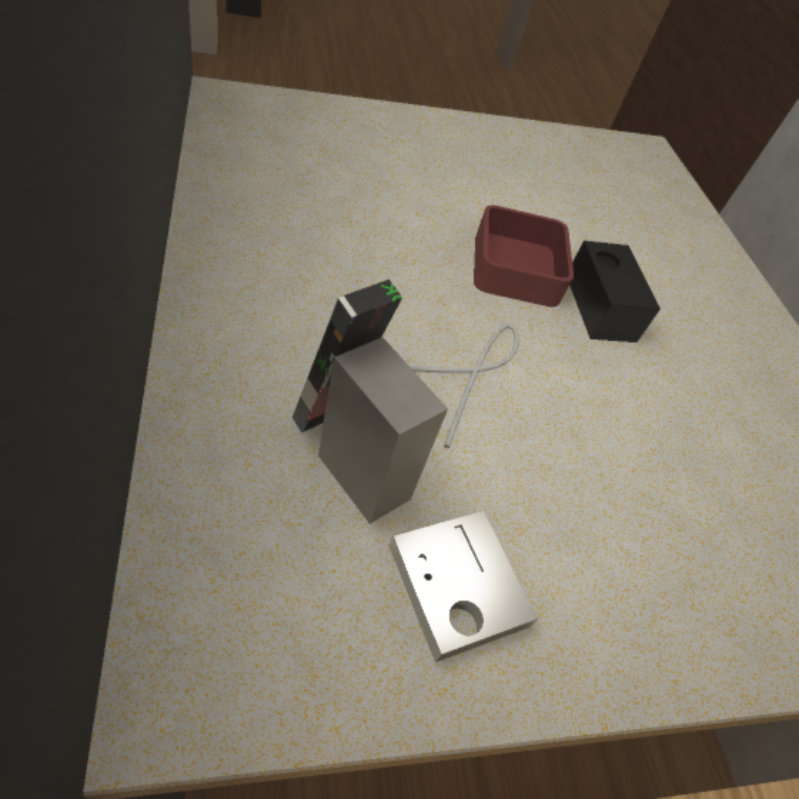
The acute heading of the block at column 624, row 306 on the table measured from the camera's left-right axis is 85 deg.
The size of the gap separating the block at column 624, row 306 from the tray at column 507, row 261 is 0.01 m.
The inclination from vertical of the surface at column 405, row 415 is 90 deg.
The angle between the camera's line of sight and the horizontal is 50 deg.
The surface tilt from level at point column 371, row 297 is 12 deg.
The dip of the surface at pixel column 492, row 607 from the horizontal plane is 0 deg.
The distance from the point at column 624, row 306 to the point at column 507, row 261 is 0.16 m.
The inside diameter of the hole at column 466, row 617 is 0.03 m.
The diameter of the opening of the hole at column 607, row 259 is 0.03 m.
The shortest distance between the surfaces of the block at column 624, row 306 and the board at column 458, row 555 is 0.30 m.
